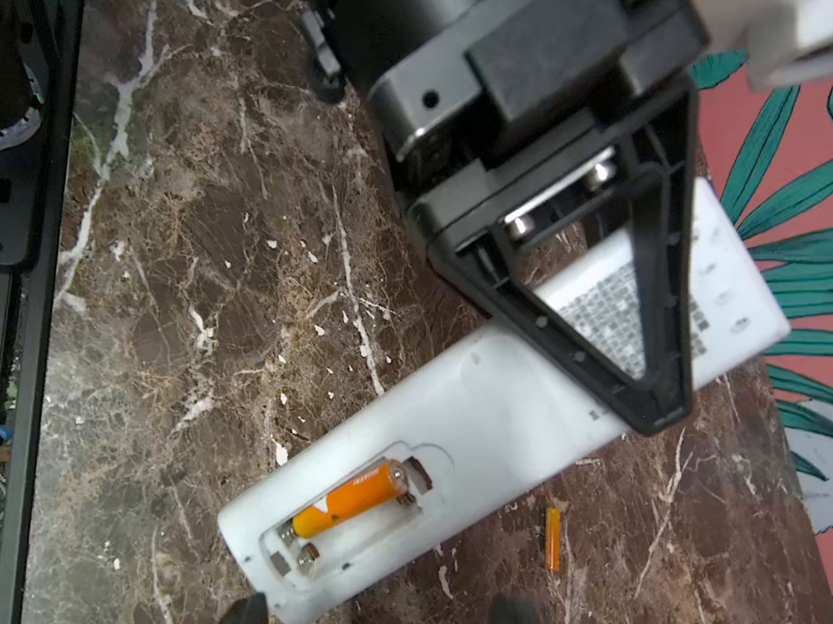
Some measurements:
Q1. In the horizontal range covered by the seated battery @ (348, 497) and the remote control @ (473, 424), is the remote control @ (473, 424) at the right or left end?
A1. right

Q2. To push the seated battery @ (348, 497) away from the remote control @ (473, 424), which side of the seated battery @ (348, 497) does my hand go on, left or right, from the camera's view?
A2. right

